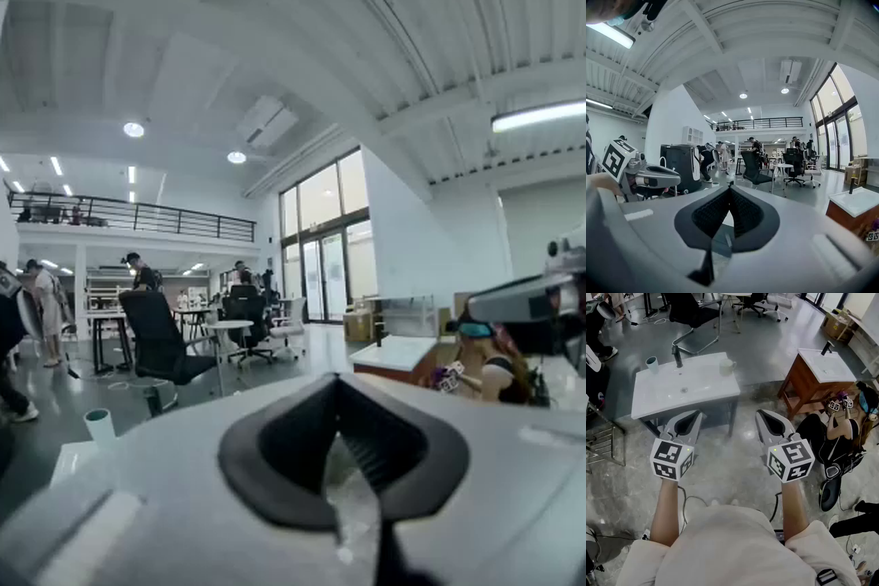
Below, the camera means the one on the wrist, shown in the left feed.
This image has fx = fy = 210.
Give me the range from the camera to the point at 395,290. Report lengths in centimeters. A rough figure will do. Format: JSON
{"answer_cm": 352}
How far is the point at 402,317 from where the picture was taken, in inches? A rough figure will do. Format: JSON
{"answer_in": 130}
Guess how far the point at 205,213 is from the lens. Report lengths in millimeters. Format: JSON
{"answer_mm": 5756}
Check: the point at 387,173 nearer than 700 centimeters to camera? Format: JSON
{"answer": true}
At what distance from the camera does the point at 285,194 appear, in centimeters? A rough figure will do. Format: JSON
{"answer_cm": 607}
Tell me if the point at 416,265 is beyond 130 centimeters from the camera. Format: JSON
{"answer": true}
